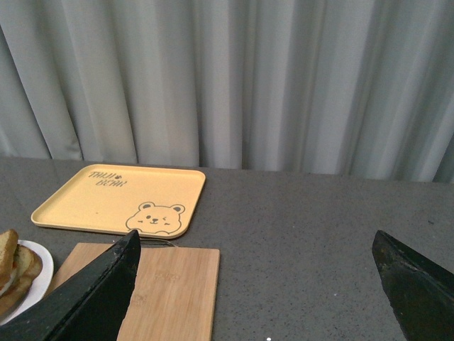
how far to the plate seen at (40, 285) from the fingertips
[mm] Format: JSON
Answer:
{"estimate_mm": 418}
